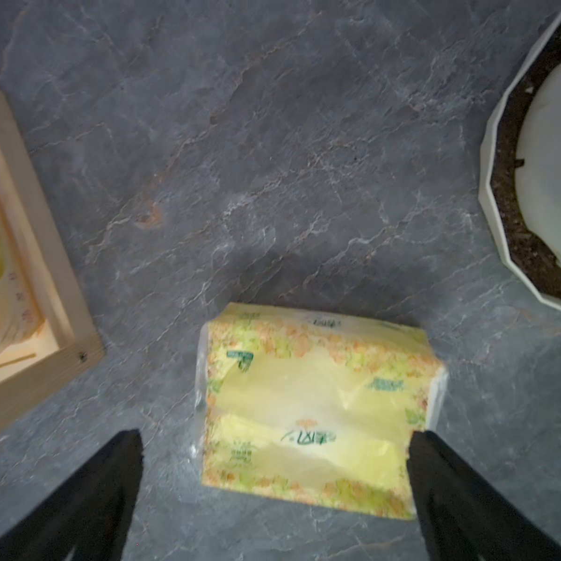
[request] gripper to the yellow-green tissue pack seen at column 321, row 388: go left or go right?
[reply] Right
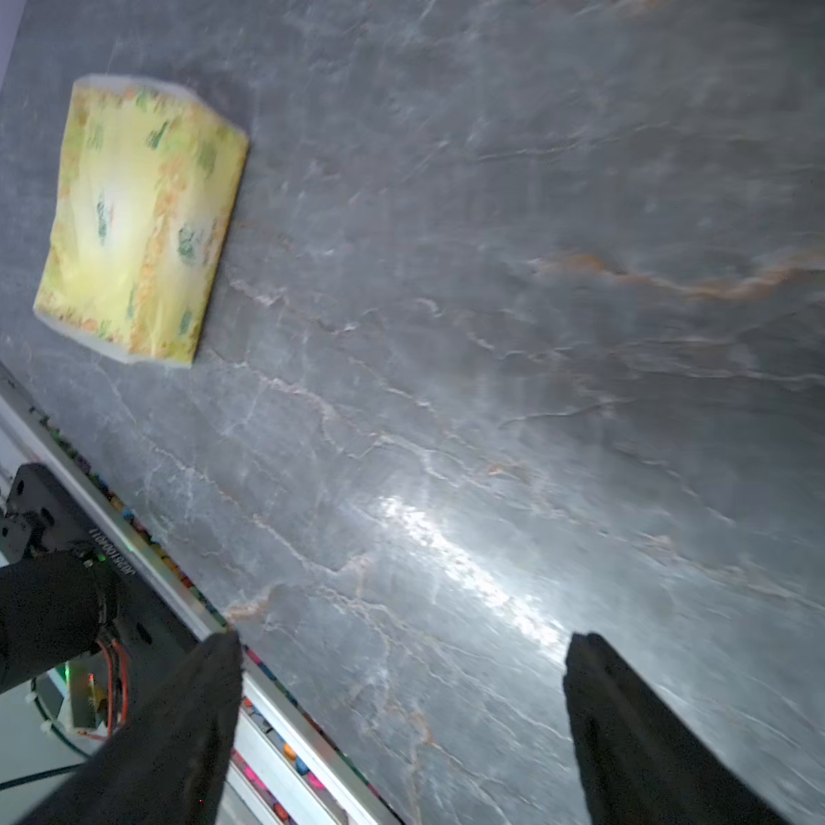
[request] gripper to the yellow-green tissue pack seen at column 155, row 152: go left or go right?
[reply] Left
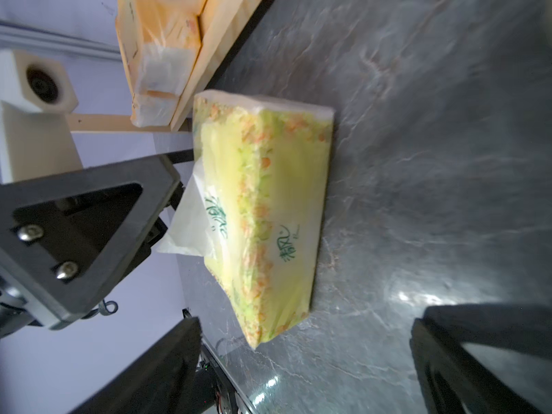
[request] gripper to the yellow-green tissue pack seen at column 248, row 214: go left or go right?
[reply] Left
